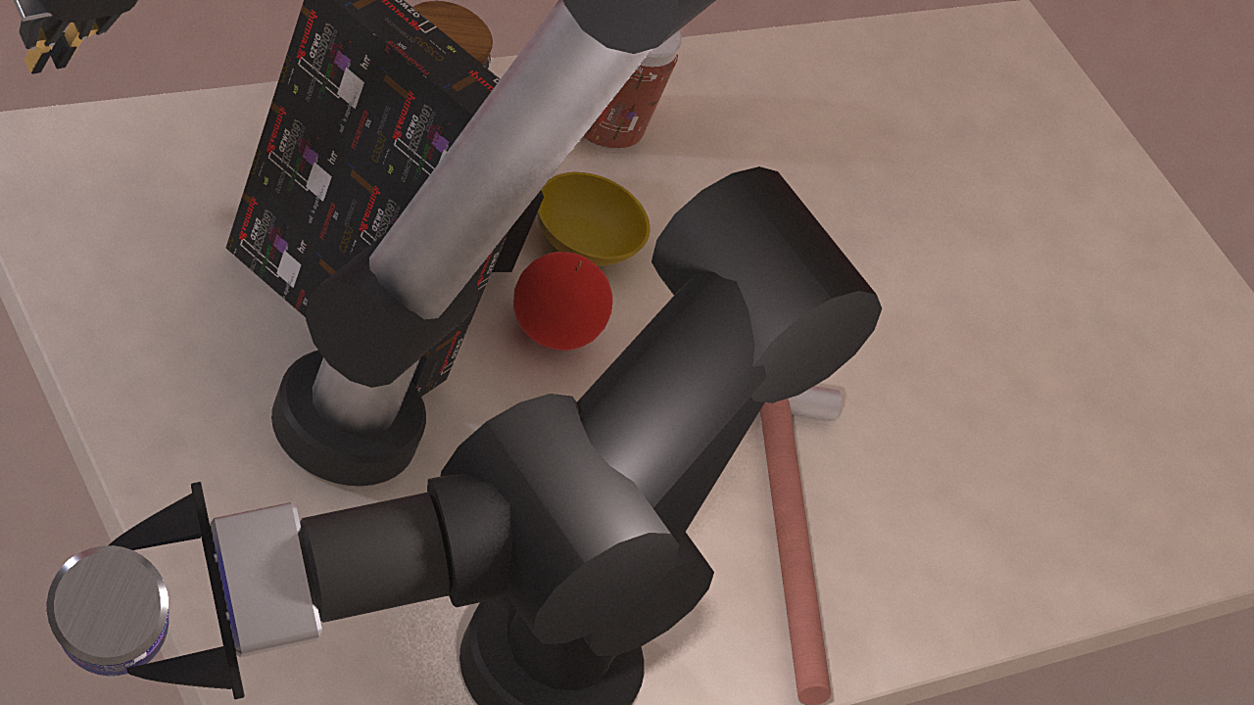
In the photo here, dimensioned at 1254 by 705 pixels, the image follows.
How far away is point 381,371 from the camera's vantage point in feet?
6.333

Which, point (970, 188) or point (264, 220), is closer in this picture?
point (264, 220)

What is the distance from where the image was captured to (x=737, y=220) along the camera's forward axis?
1.654 meters

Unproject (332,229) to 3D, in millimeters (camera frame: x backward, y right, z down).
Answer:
(-2057, -225, -94)

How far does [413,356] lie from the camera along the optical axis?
192.6cm

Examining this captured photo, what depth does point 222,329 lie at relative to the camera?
6.854ft

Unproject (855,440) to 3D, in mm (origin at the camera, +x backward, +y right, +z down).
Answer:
(-2234, 190, 73)

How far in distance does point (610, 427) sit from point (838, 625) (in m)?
0.563

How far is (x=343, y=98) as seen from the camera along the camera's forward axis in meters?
1.983

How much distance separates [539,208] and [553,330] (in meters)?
0.147

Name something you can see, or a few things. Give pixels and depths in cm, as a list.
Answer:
- bowl [593,217]: 230.4 cm
- hammer [797,536]: 210.5 cm

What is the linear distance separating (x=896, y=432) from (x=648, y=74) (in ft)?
1.224

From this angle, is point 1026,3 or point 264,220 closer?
point 264,220

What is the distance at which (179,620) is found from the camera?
1.894m

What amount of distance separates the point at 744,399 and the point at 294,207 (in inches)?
21.96

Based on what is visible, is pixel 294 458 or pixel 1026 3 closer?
pixel 294 458

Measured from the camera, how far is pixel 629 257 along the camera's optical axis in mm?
2251

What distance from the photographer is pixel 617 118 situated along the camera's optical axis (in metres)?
2.346
